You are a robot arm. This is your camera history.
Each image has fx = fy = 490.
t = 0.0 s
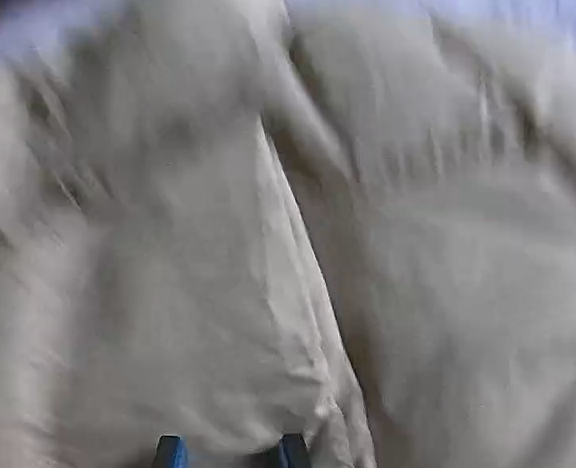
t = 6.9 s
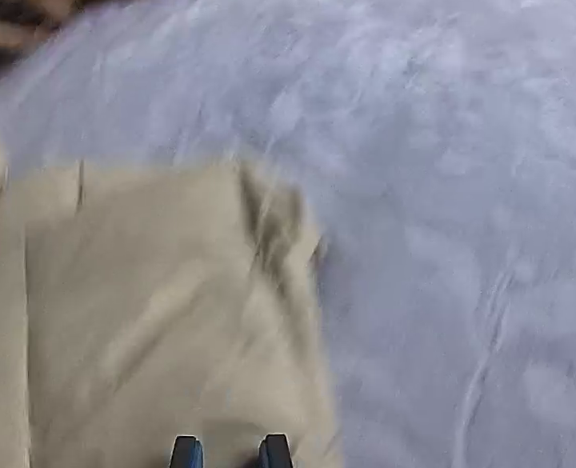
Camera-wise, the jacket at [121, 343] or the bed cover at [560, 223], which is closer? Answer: The jacket.
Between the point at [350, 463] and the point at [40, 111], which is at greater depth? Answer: The point at [40, 111].
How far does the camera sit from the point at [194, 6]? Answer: About 37 cm.
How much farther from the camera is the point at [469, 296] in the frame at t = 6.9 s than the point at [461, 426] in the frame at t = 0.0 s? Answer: 7 cm.
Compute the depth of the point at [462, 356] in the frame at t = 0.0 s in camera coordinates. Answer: About 12 cm.
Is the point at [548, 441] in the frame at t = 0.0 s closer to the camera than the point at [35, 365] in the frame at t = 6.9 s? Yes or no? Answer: Yes.
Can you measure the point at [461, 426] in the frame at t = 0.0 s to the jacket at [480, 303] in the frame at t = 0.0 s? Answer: About 3 cm.
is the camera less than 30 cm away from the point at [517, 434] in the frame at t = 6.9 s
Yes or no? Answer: Yes.
